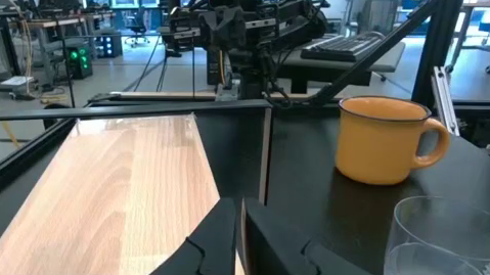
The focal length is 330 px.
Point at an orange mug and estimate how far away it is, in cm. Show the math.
Position in the image: (384, 123)
Opposite edges: (339, 138), (448, 146)
Span in the image = sqrt((448 - 339)^2 + (146 - 138)^2) = 109 px
Actual span: about 13.8 cm
Depth = focal length * actual span / span in the image = 330 * 13.8 / 109 = 41.8 cm
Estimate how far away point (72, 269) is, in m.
0.245
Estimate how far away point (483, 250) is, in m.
0.238
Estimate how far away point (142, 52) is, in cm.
448.8
